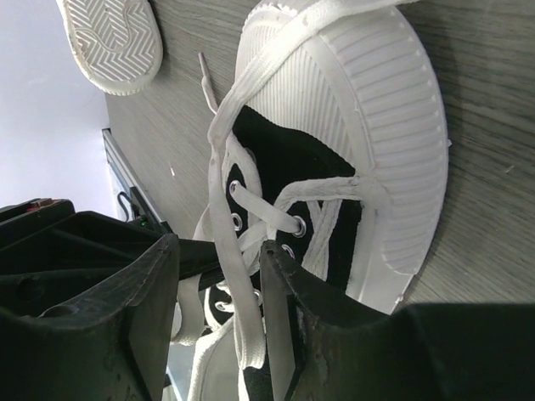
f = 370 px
To bring the sneaker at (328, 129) into the middle of the view after focusing on the shoe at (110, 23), should I tell the operator to pan left or right?
Answer: Right.
Suppose the frame gets spun around a half turn. Would the sneaker then be to the right or left of the shoe?
Answer: Left.
If a scanner read this picture from top to bottom, which of the shoe or the white ribbed sole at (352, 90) would get scanned first?
Answer: The shoe.
Turn this picture through a full turn: is the white ribbed sole then on the left or right of it?
Answer: Right.
If a printer prints this photo starting from its top edge, which of the sneaker or the shoe gets printed first?
Answer: The shoe.
If both were the same real size, which would look bigger in the photo: the shoe or the white ribbed sole?
Answer: The white ribbed sole.
